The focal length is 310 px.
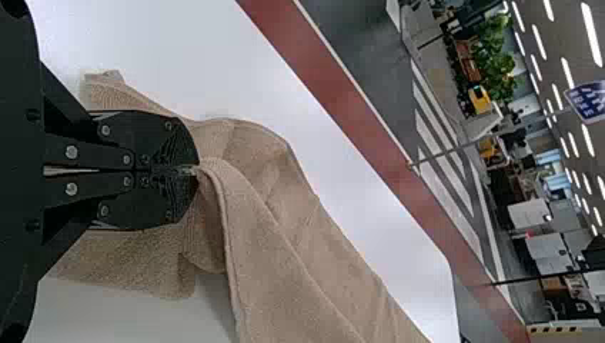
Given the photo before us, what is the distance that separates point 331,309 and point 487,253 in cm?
611.3

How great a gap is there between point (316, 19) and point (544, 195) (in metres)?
7.366

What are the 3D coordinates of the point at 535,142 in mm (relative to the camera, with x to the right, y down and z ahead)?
(5530, -667, 7258)

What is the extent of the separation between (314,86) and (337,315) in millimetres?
2256

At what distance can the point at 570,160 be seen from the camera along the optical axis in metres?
6.939

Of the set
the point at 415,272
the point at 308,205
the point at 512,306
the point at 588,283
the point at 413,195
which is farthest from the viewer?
the point at 588,283

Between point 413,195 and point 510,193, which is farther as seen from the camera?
point 510,193

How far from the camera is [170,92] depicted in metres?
0.333

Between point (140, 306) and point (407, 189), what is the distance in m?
3.352

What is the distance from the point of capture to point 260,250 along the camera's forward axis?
0.917ft

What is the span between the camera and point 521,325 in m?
5.551

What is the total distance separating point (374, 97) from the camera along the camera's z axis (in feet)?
11.670

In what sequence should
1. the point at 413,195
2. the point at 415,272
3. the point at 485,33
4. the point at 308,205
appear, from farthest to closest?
the point at 485,33 → the point at 413,195 → the point at 415,272 → the point at 308,205

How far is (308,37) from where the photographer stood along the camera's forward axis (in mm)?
2720

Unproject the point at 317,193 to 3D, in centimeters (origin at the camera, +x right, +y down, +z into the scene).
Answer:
(2.3, 3.6, 48.0)

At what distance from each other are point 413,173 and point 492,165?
522.9 cm

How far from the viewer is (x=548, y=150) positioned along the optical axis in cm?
715.3

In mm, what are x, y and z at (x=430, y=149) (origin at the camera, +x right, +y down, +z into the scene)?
(1953, -321, 4723)

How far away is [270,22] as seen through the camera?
7.476ft

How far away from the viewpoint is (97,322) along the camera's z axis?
0.708 feet

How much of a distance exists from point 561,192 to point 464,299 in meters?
5.473

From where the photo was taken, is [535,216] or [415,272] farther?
[535,216]

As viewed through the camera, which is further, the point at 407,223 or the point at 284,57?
the point at 284,57
